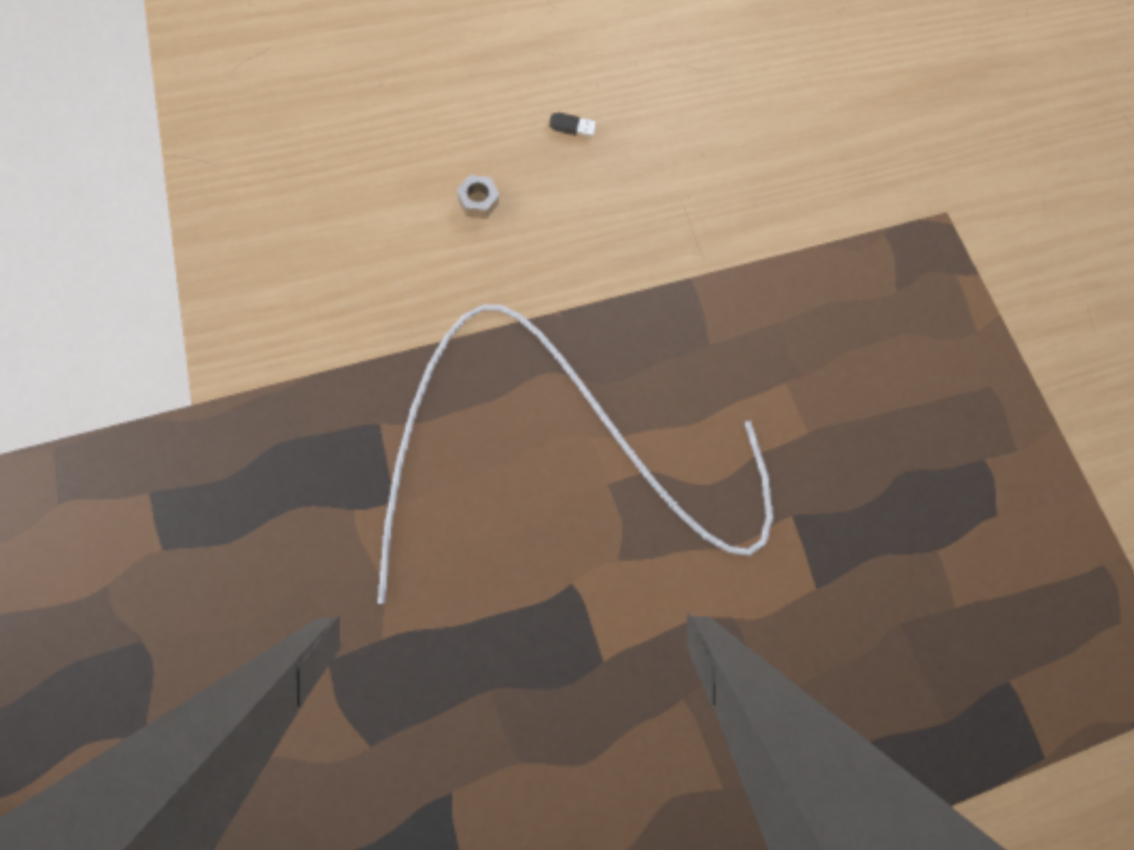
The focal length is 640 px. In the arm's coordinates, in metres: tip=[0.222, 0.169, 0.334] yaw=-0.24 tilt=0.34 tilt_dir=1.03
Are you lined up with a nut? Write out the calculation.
Nut: at (478, 188)
Going straight down, the gripper lands at: (497, 575)
Offset right in the image ≈ -0.016 m
Offset up in the image ≈ 0.262 m
Image right, in the arm's axes = (cos(yaw), sin(yaw)) = (cos(-0.24), sin(-0.24)) = (0.971, -0.238)
Image up, in the arm's axes = (-sin(yaw), cos(yaw)) = (0.238, 0.971)
Move = offset right * image right + offset up * image up = -0.016 * (0.971, -0.238) + 0.262 * (0.238, 0.971) = (0.047, 0.258) m
Goal = tip + move = (0.222, 0.169) + (0.047, 0.258) = (0.269, 0.427) m
Distance to move = sqrt(0.047^2 + 0.258^2) = 0.262 m
Lined up (within 0.02 m)? 0.262 >= 0.02, so no
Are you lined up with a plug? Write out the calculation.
Plug: at (572, 124)
Going straight down, the gripper lands at: (497, 575)
Offset right in the image ≈ 0.052 m
Offset up in the image ≈ 0.316 m
Image right, in the arm's axes = (cos(yaw), sin(yaw)) = (cos(-0.24), sin(-0.24)) = (0.971, -0.238)
Image up, in the arm's axes = (-sin(yaw), cos(yaw)) = (0.238, 0.971)
Move = offset right * image right + offset up * image up = 0.052 * (0.971, -0.238) + 0.316 * (0.238, 0.971) = (0.126, 0.294) m
Goal = tip + move = (0.222, 0.169) + (0.126, 0.294) = (0.348, 0.463) m
Distance to move = sqrt(0.126^2 + 0.294^2) = 0.320 m
Lined up (within 0.02 m)? 0.320 >= 0.02, so no
